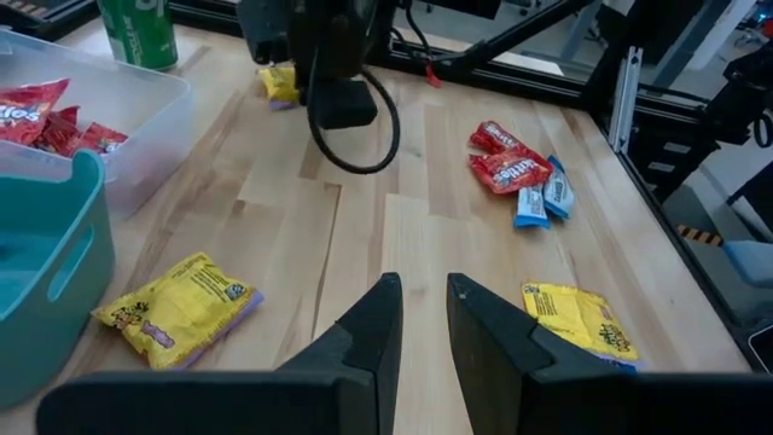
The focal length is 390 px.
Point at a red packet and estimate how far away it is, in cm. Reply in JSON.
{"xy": [513, 169], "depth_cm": 42.6}
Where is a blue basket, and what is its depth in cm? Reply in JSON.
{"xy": [57, 255], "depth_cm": 18.4}
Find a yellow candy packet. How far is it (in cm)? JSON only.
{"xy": [173, 315], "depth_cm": 23.6}
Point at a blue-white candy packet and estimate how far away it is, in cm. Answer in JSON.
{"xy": [559, 195], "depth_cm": 41.6}
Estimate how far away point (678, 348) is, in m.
0.323
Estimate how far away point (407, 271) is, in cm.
32.3
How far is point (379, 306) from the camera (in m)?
0.083
